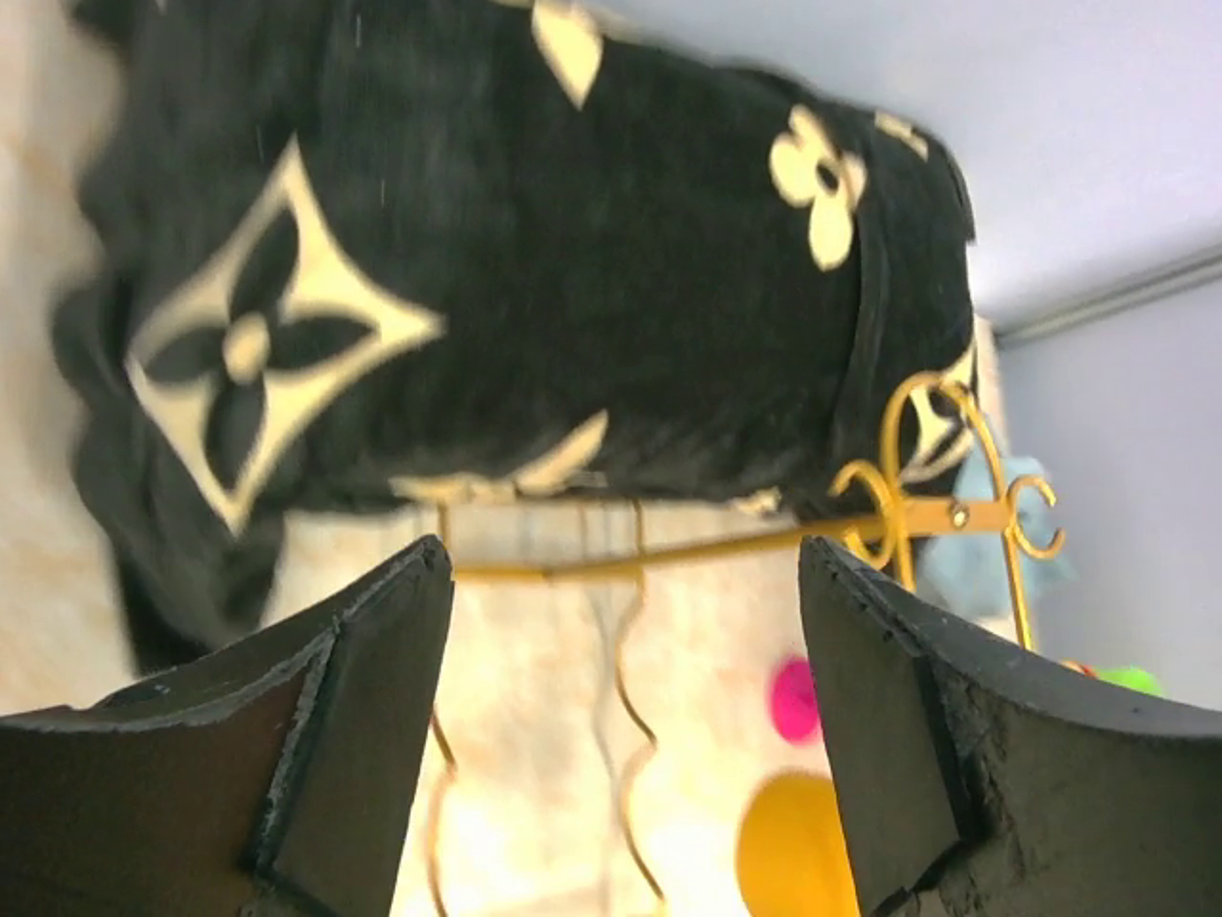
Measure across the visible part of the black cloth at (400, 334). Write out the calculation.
Real span ≈ 58.7 cm
Opposite edges: (54, 334), (970, 334)
Apparent span = 970 − 54 = 916 px
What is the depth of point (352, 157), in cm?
33.0
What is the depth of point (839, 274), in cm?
47.7
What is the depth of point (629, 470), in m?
0.484
